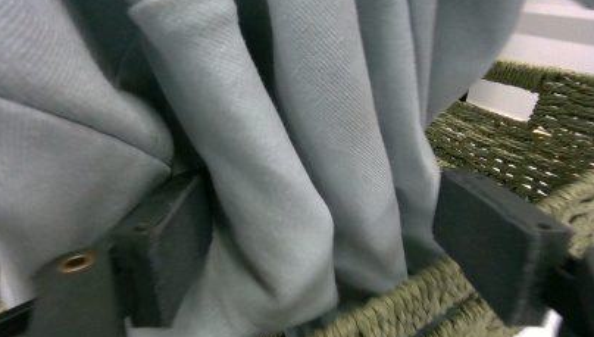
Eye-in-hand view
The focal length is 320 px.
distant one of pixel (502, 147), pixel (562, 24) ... pixel (562, 24)
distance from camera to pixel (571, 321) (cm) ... 6
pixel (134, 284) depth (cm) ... 6
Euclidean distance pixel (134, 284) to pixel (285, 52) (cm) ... 7
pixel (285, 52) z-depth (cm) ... 9
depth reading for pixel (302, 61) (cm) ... 9
